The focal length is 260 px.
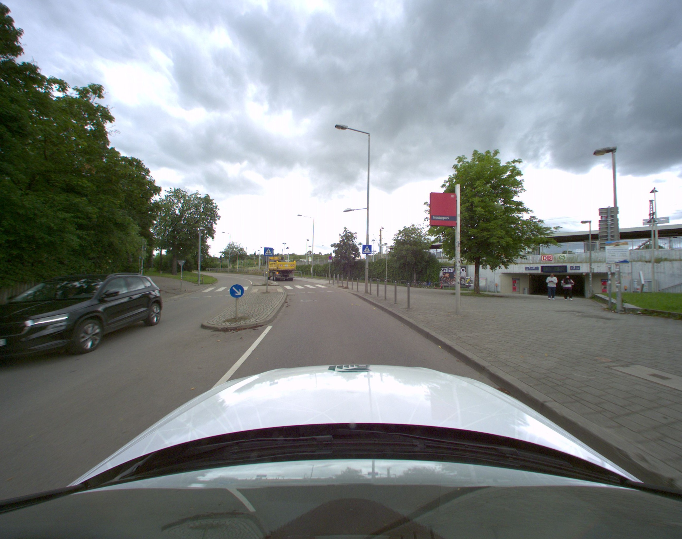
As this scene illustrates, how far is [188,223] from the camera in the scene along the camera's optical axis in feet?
128

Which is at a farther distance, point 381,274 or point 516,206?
point 381,274

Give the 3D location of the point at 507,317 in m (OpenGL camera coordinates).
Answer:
(4.61, -1.40, -7.29)

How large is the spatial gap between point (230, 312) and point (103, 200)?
7101 mm

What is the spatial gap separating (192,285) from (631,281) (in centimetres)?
4189

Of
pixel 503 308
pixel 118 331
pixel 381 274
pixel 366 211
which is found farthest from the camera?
pixel 381 274

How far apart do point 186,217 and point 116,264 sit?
25.9m

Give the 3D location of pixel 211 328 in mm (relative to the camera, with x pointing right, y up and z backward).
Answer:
(-3598, -1596, -6817)

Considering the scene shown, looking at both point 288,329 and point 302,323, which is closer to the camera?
point 288,329

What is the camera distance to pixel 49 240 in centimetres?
884

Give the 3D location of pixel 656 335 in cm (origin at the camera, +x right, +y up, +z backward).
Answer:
(645, -138, -529)

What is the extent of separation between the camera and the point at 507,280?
102 feet

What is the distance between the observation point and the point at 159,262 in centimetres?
5283

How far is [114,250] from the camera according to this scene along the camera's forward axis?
15.3 metres

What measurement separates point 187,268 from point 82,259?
41814 millimetres

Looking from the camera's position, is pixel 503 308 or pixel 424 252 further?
pixel 424 252

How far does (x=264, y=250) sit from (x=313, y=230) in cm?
2598

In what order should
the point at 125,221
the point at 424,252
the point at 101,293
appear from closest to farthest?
the point at 101,293 < the point at 125,221 < the point at 424,252

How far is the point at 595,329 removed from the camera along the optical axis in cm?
587

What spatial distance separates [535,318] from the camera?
24.0 feet

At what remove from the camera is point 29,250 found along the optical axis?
8466 mm

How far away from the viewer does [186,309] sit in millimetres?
11206

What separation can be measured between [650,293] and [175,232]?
5020 cm
